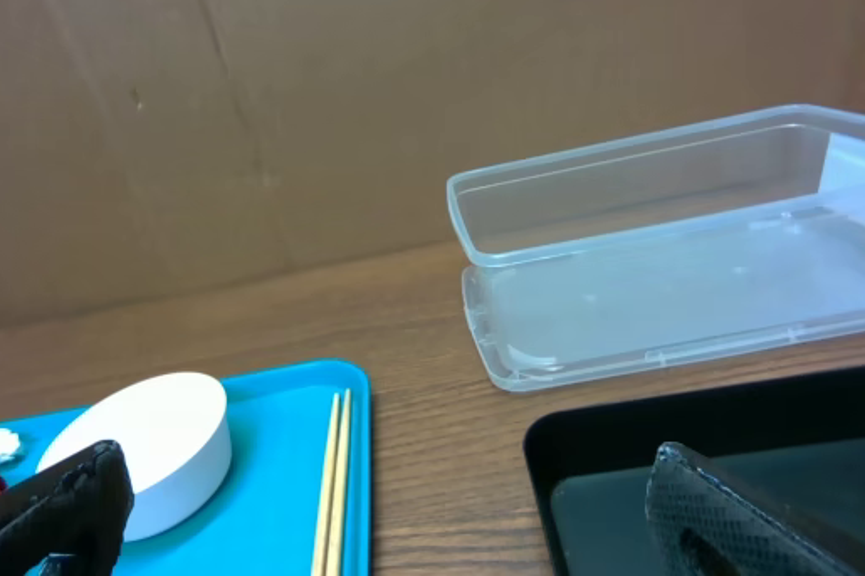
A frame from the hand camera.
Looking at the image, does the black tray seen at column 864, row 405 sit to the right of the end effector?
A: Yes
B: No
A: Yes

What distance along the pointing axis separates the jaws from the black tray seen at column 864, row 405?
A: 15.6cm
B: 8.8cm
A: 15.6cm

